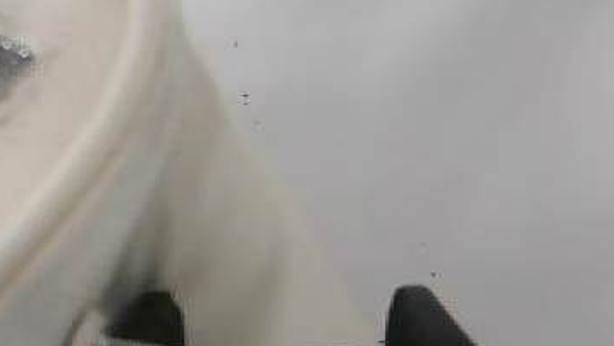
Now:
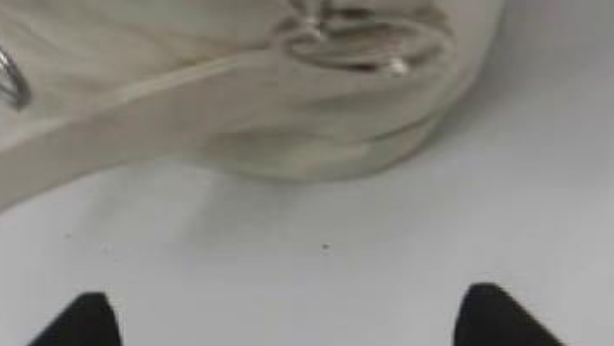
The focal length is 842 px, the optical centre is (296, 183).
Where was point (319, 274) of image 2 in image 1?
out of view
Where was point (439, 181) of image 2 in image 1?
out of view
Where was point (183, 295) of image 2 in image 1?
out of view
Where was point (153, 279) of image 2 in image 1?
out of view
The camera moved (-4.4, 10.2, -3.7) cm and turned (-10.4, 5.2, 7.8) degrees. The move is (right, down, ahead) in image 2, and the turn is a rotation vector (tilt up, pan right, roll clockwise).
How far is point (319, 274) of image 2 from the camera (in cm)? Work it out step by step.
Match in image 1: out of view, so can't triangulate
Estimated depth ≈ 19.7 cm
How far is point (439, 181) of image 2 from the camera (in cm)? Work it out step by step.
Match in image 1: out of view, so can't triangulate
Estimated depth ≈ 19.4 cm
